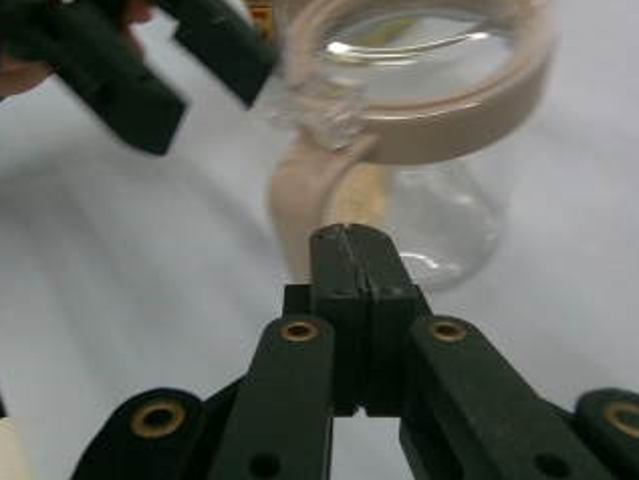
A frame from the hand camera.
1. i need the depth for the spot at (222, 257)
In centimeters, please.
21.4cm
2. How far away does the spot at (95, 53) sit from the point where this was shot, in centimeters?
10.6cm
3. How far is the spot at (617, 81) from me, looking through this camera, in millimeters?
231mm
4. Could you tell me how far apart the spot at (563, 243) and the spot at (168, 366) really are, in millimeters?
174mm
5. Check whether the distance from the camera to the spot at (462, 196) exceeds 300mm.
Nope
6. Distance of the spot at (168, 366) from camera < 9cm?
Nope
